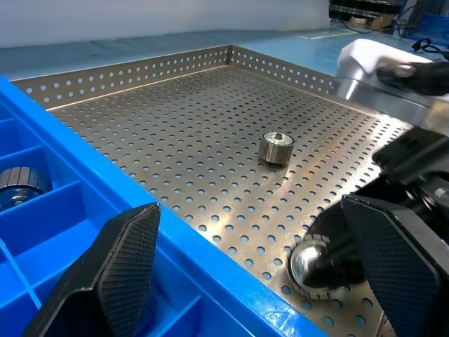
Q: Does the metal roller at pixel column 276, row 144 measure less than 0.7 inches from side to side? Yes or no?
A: no
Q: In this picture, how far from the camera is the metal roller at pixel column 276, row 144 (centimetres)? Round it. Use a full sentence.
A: Measured from the camera, the metal roller at pixel column 276, row 144 is 30 centimetres away.
